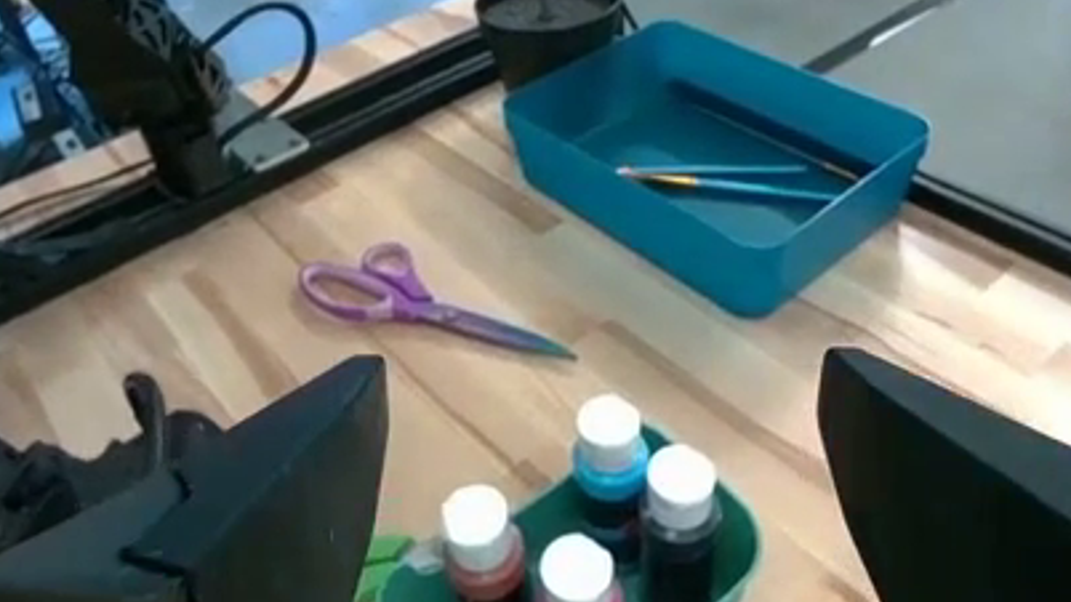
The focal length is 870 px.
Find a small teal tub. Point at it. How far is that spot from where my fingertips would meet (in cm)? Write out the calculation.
Where the fingertips would meet: at (626, 397), depth ≈ 10.9 cm
Small teal tub: at (672, 99), depth ≈ 74.2 cm
Forward = object depth - fingertip depth = 74.2 - 10.9 = 63.3 cm
Right of the fingertips ≈ 10.1 cm
Down from the fingertips ≈ -14.7 cm
Distance = √(forward² + right² + down²) = √(63.3² + 10.1² + (-14.7)²) = 65.8 cm
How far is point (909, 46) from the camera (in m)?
2.46
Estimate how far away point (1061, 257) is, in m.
0.55
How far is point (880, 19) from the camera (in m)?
2.59
